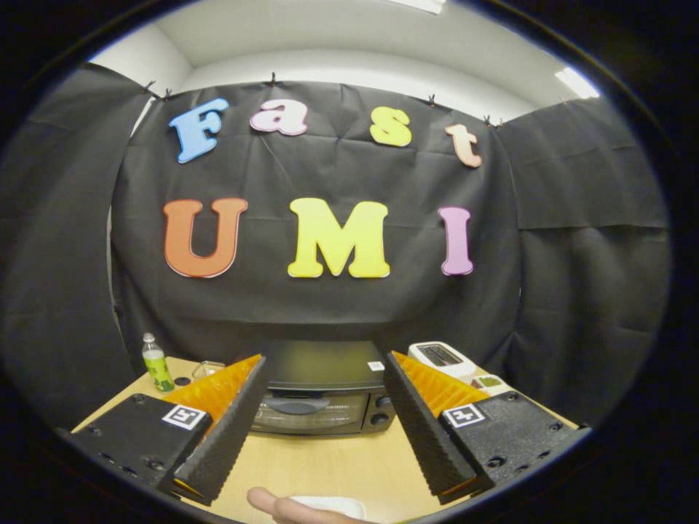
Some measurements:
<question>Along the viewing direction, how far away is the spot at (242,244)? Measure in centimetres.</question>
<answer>Roughly 71.7 cm from the viewpoint.</answer>
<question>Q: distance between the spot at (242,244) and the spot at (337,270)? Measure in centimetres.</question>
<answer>Roughly 32.8 cm.</answer>
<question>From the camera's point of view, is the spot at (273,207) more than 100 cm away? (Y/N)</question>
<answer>N</answer>
